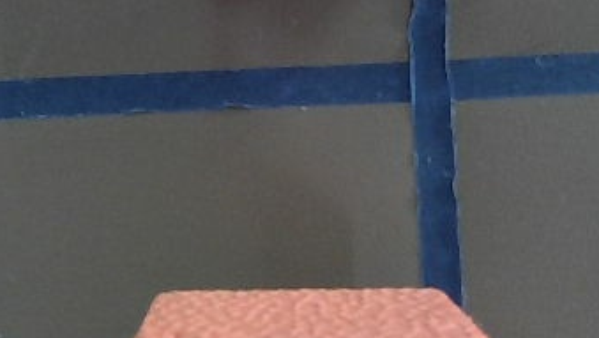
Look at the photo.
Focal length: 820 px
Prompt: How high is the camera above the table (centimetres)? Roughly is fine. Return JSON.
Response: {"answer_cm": 20}

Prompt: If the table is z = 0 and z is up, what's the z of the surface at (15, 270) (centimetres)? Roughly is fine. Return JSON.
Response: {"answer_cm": 0}

